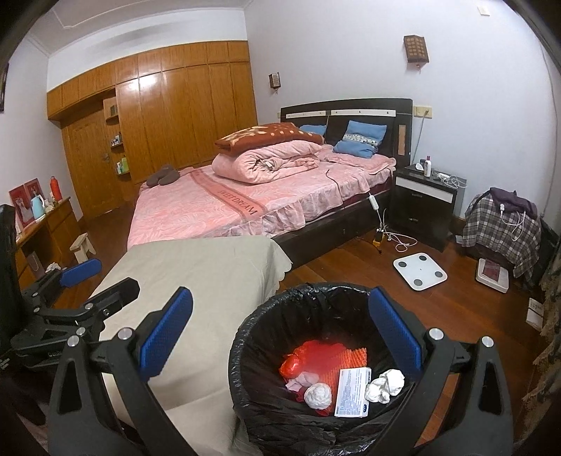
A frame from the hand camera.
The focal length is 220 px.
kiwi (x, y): Not in view.
estimated depth of the pink bed at column 228, row 207: 1092 mm.
the beige cloth-covered bench at column 196, row 277 z-depth: 532 mm.
the point at column 458, row 159 → the point at column 191, row 329 length: 1840 mm.
